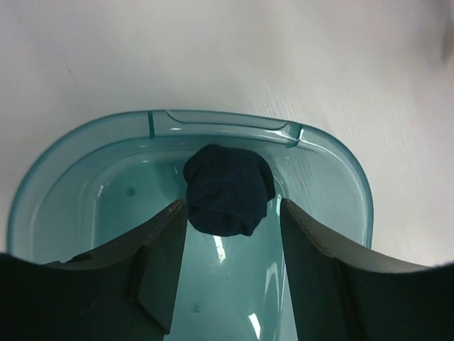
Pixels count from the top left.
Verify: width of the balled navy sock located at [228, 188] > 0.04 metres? yes
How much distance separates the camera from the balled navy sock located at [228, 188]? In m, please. 0.225 metres
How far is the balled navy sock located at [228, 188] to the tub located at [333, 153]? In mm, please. 85 millimetres
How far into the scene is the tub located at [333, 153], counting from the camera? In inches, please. 8.0 inches
